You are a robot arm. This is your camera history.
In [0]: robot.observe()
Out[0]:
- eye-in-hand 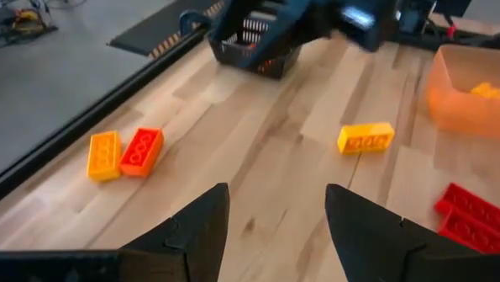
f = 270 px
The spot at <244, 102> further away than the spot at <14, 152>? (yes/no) no
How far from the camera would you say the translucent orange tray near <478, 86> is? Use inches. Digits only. 16.4
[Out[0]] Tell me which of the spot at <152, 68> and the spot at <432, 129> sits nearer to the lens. spot at <432, 129>
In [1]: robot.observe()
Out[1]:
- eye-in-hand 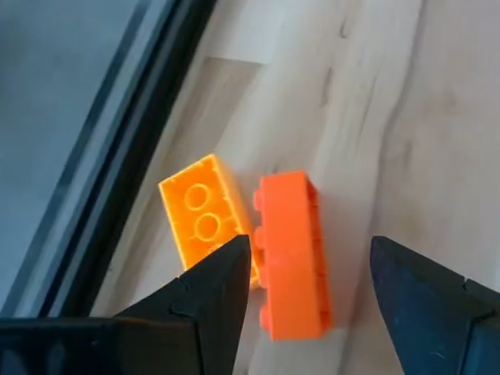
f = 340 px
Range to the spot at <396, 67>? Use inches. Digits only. 6.6
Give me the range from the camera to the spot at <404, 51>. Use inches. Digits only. 6.6
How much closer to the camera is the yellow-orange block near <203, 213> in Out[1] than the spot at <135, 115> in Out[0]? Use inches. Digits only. 10.1
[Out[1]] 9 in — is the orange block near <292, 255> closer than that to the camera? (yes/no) yes
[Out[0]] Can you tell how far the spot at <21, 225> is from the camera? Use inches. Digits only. 11.8
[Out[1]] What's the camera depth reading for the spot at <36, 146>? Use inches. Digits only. 62.7
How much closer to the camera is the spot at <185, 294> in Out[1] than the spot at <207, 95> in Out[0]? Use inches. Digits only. 14.8
